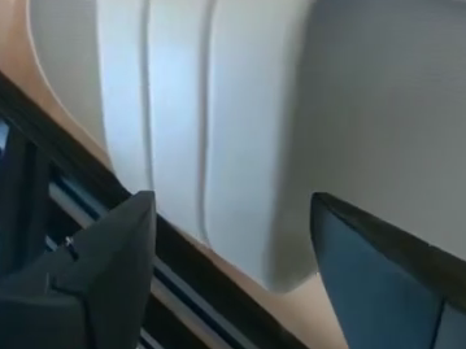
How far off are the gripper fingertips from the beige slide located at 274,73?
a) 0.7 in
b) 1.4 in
b
